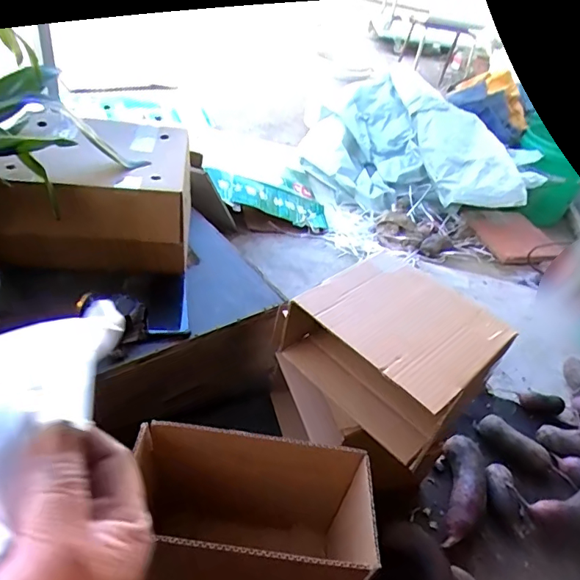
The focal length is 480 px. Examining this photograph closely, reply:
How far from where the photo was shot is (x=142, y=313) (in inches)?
34.59

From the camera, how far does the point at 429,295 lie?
2.585 feet

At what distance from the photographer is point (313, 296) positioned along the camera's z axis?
0.730 meters

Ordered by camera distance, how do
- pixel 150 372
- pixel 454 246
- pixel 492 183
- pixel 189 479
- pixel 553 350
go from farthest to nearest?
pixel 454 246, pixel 492 183, pixel 553 350, pixel 150 372, pixel 189 479

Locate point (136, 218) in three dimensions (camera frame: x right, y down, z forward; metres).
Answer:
(-0.338, -0.158, 1.060)

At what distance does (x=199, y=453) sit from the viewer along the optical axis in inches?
23.20

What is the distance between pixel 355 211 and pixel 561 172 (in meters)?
0.778

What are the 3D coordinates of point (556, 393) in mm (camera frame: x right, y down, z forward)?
(631, 246, 1137)

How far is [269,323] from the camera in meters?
1.007

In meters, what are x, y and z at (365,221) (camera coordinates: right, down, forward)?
(0.273, -0.249, 1.740)

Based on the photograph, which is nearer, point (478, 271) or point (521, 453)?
point (521, 453)

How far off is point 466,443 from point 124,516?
0.878 m

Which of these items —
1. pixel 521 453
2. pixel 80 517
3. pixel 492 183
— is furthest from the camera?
pixel 492 183

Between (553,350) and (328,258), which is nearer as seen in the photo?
(553,350)

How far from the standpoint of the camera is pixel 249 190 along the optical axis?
1648mm

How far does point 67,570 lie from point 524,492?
995 millimetres

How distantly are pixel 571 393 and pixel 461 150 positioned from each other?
0.939 metres

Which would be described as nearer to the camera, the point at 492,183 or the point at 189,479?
the point at 189,479

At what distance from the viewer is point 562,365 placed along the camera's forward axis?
124.8 cm

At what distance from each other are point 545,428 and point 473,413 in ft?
0.489

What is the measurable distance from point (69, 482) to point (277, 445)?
1.274 feet

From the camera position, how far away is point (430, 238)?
1.675m

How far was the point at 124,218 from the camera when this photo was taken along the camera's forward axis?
1.055m
